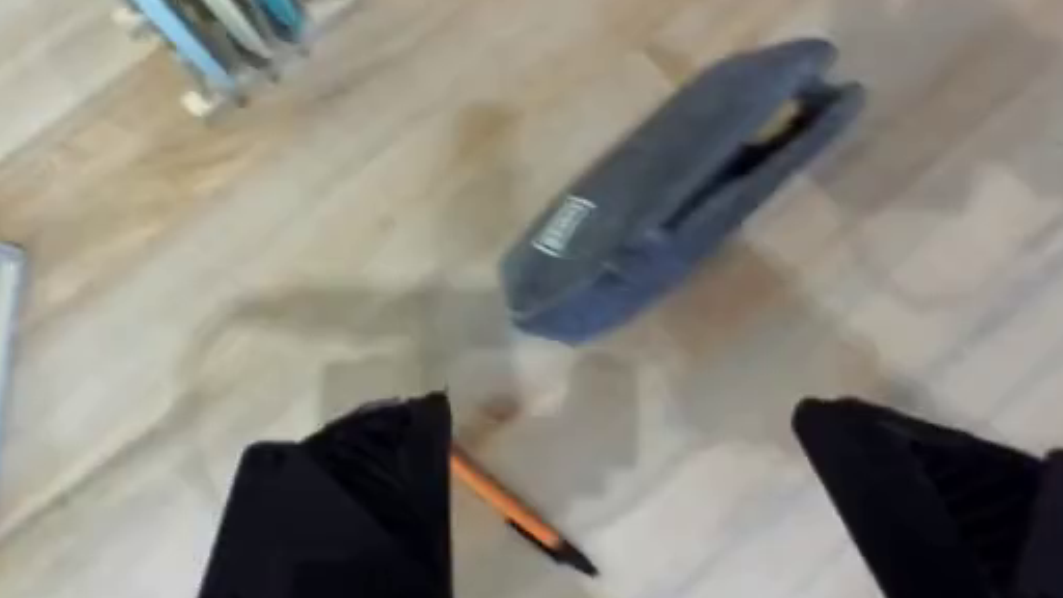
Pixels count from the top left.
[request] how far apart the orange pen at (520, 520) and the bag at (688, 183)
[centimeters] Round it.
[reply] It's about 22 cm.
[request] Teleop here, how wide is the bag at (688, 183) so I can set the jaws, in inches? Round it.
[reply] Around 3 in, I'd say.
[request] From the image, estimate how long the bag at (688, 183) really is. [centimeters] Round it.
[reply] Looks like 23 cm.
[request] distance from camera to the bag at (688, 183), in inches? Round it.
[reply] I'd estimate 15 in.
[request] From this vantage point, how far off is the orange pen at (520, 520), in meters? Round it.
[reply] Roughly 0.46 m.
